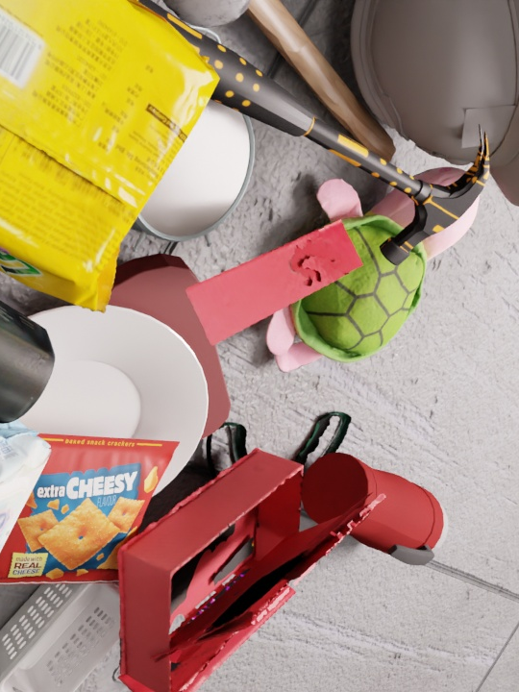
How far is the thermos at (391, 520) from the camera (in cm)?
93.4
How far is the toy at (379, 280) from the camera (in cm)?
79.4
